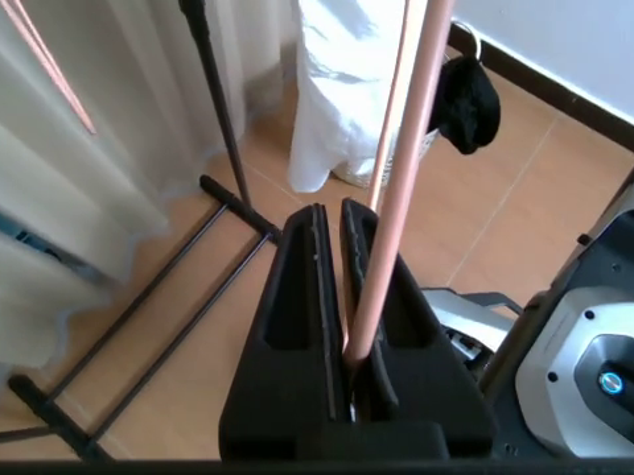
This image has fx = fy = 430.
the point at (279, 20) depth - 118 cm.
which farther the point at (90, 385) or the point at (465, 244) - The point at (465, 244).
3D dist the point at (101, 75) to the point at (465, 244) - 107 cm.
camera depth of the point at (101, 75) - 81 cm.
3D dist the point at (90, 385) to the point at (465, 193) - 125 cm.
